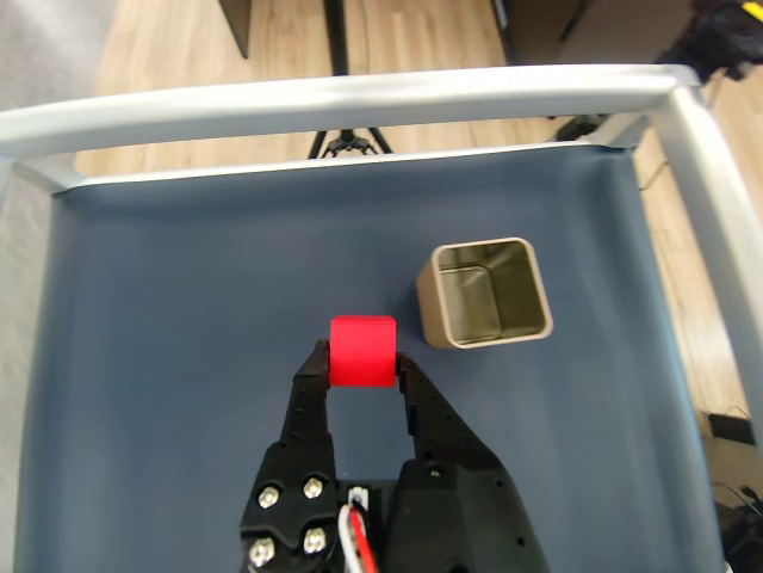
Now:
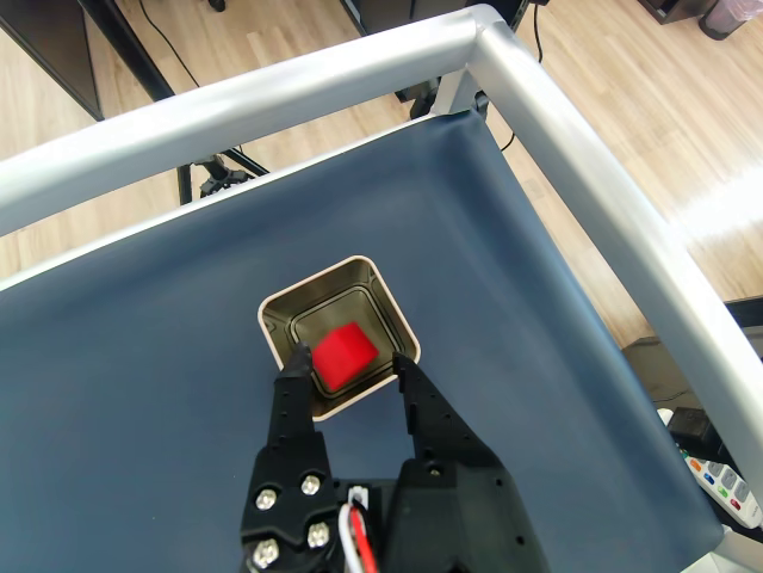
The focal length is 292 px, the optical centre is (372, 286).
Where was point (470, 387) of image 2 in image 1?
[571, 365]
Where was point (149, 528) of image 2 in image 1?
[288, 370]
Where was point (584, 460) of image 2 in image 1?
[652, 463]
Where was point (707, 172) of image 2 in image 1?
out of view
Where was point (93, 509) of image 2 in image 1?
[251, 342]
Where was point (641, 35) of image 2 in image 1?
out of view
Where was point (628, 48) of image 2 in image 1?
out of view
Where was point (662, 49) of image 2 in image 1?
out of view
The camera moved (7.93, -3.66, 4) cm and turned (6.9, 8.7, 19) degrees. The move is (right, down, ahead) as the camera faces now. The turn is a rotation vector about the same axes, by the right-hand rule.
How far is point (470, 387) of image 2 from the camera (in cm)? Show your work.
Match in image 1: (571, 365)
Lens distortion: small
With the camera's turn undone = (571, 365) rotated by (-6.9, -8.7, -19) degrees = (535, 336)
Parallax in x = 535 - 470 = 65 px
Pixels from centre = 535 - 372 = 163 px
Depth = (focal length * move right - pixels from centre * move ahead) / parallax = (292 * 7.93 - 163 * 4) / 65 = (2315.56 - 652) / 65 = 1663.56 / 65 = 25.6 cm
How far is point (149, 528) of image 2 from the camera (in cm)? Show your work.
Match in image 1: (288, 370)
Lens distortion: small
With the camera's turn undone = (288, 370) rotated by (-6.9, -8.7, -19) degrees = (275, 448)
Parallax in x = 275 - 149 = 126 px
Pixels from centre = 275 - 372 = -97 px
Depth = (focal length * move right - pixels from centre * move ahead) / parallax = (292 * 7.93 - (-97) * 4) / 126 = (2315.56 - (-388)) / 126 = 2703.56 / 126 = 21.5 cm
